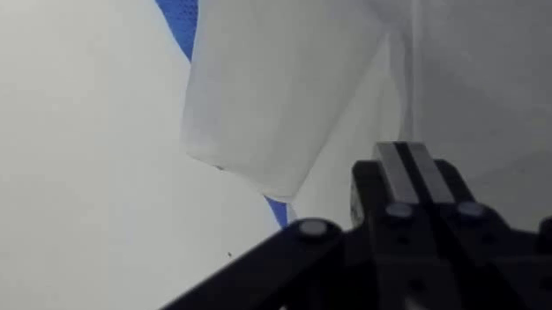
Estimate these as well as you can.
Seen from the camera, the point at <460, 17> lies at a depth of 23.1 cm.
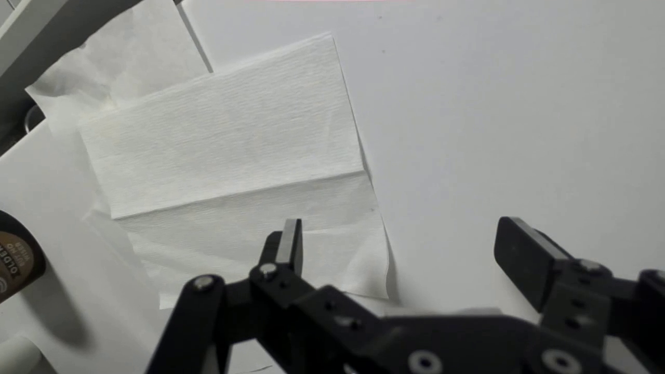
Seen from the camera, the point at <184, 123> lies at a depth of 22.3 cm.
